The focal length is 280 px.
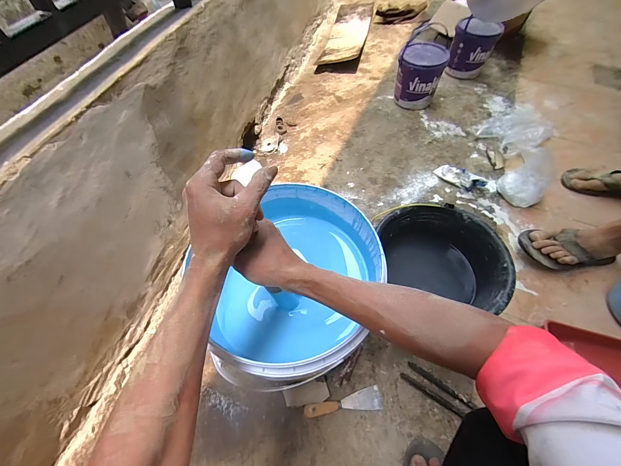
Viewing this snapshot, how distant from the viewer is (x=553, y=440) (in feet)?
0.631

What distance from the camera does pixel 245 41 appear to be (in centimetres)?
94.4

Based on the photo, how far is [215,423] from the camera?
2.051ft

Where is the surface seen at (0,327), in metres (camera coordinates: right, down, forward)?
(-0.476, 0.145, 0.429)

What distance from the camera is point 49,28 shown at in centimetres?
45.0

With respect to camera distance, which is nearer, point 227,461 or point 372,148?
point 227,461

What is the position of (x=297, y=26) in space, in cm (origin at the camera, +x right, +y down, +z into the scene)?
(-6.2, -97.9, 132.6)

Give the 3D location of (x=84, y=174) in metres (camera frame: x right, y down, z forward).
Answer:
(-0.413, -0.106, 0.510)

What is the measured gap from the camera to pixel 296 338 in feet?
1.627

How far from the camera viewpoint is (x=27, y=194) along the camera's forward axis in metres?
0.434

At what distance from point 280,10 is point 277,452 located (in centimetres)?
147.0

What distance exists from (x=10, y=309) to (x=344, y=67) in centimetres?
148.2

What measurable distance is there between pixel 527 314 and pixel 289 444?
2.178 feet

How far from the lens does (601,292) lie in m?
0.747

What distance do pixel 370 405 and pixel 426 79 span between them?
1117 mm

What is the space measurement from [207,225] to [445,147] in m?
1.048

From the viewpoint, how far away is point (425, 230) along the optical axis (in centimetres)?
73.0

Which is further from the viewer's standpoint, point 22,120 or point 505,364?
point 22,120

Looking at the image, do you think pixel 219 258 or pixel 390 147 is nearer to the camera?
pixel 219 258

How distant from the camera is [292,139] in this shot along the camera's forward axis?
1137mm

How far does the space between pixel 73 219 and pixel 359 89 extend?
1.210 metres

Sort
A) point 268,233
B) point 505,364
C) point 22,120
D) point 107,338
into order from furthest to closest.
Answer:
1. point 107,338
2. point 22,120
3. point 268,233
4. point 505,364

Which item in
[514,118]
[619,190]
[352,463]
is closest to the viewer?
[352,463]
